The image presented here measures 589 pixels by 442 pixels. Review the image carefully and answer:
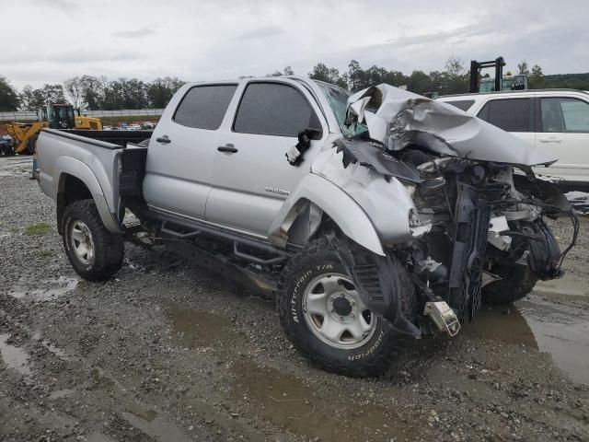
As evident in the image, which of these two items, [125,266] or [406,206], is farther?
[125,266]

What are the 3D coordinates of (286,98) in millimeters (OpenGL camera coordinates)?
(-64, 996, -3891)

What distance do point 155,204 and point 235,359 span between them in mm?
2019

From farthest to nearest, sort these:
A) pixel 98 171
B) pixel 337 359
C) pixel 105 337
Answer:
1. pixel 98 171
2. pixel 105 337
3. pixel 337 359

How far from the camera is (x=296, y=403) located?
296 centimetres

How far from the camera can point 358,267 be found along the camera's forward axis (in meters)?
2.93

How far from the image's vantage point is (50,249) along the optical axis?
6.51 metres

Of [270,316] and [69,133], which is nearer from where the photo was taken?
[270,316]

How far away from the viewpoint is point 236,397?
3.03m

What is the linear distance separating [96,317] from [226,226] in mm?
1437

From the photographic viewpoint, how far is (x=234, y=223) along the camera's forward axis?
4059 mm

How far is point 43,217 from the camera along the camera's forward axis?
28.6ft

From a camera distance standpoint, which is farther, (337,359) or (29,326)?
(29,326)

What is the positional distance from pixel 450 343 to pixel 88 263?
12.0 ft

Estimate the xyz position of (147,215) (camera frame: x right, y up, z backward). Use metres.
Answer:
(-1.53, 0.06, -4.97)

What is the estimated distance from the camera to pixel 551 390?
306 cm

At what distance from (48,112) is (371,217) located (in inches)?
1139

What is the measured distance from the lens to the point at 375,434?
2.66 metres

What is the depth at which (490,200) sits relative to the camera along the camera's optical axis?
3410 millimetres

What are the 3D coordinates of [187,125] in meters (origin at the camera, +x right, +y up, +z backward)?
(-1.03, 0.91, -4.57)

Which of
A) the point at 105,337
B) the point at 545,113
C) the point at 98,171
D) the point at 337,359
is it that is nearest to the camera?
the point at 337,359

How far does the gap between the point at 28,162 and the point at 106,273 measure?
20529 millimetres

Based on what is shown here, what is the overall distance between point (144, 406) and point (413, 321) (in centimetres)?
174
